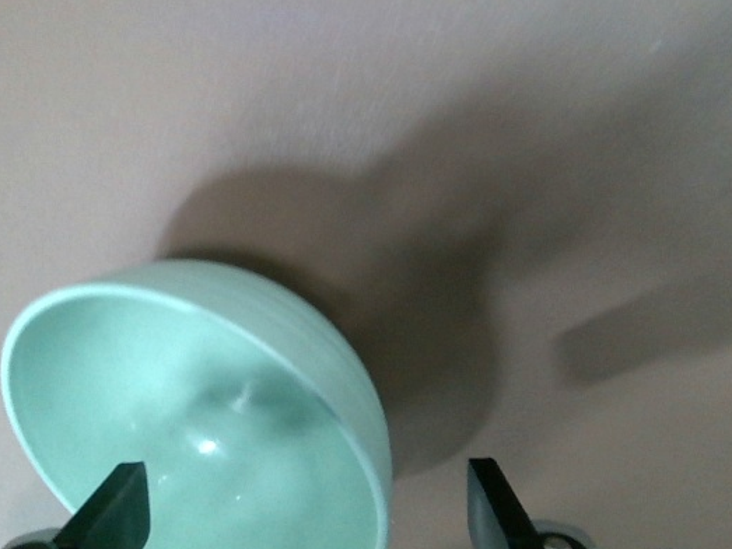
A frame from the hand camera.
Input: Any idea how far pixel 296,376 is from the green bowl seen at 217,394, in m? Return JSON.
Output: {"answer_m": 0.090}
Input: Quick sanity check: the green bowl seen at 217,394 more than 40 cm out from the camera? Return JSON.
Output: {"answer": false}
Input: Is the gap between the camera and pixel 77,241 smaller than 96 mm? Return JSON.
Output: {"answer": false}
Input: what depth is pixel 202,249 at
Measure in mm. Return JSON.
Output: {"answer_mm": 193}
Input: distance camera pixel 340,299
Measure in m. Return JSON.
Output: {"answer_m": 0.186}
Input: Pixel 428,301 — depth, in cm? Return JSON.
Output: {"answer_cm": 17.7}
